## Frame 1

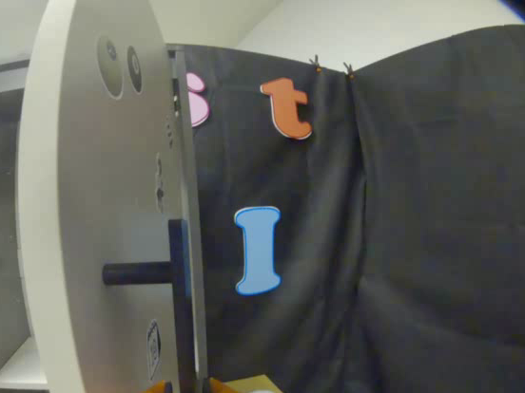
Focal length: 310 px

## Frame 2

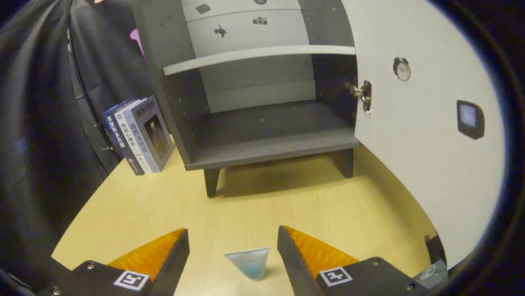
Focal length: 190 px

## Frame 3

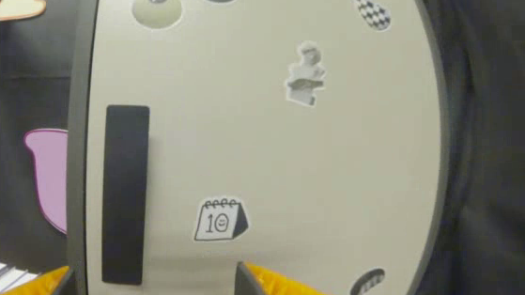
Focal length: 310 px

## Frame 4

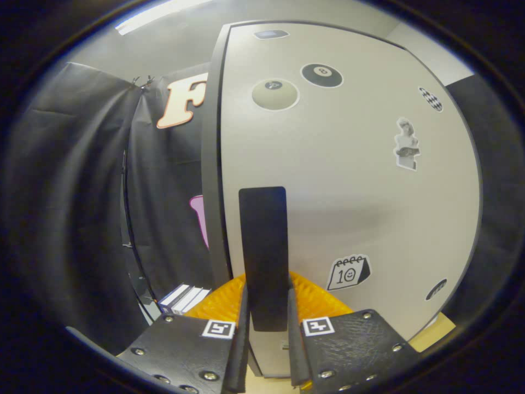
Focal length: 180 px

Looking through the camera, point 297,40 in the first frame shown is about 171.4 cm away.
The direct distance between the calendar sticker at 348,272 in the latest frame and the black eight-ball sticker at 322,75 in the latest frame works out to 21.6 cm.
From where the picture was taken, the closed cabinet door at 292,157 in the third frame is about 24.6 cm away.
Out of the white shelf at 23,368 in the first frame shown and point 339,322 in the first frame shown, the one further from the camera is point 339,322 in the first frame shown.
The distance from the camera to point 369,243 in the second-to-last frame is 27.5 cm.
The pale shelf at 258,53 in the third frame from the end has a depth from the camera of 25.4 cm.
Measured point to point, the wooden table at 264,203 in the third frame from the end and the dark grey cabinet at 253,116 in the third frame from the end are 27.1 cm apart.
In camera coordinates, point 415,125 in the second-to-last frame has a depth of 28.7 cm.
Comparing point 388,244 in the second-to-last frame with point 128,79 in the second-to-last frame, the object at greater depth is point 388,244 in the second-to-last frame.
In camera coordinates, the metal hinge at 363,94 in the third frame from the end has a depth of 28.5 cm.
